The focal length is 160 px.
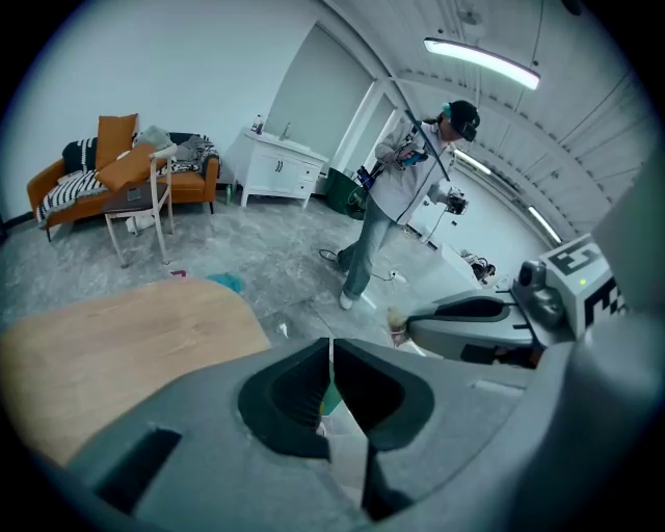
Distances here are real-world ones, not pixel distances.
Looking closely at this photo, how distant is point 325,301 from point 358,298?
0.889 ft

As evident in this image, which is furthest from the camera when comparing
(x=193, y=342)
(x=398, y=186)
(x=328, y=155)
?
(x=328, y=155)

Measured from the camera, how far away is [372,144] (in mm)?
3086

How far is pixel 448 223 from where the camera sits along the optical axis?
429.1 cm

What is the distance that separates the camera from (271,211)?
5.968 feet

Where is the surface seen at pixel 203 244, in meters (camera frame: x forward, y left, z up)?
(1.004, 0.983, 0.117)

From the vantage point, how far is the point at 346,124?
2.297 metres

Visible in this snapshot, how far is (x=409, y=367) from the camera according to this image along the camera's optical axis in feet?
0.199

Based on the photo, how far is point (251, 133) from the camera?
1256 mm

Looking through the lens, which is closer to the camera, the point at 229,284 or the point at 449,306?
the point at 449,306

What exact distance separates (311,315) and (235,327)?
698 millimetres

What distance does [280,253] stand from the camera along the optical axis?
1.330 metres

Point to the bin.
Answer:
(327, 401)

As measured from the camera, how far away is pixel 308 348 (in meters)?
0.086

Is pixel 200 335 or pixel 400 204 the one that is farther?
pixel 400 204

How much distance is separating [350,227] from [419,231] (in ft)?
11.922

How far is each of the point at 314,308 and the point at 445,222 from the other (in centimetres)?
523.5

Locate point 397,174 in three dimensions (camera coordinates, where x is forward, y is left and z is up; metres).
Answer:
(0.813, -0.384, 0.503)
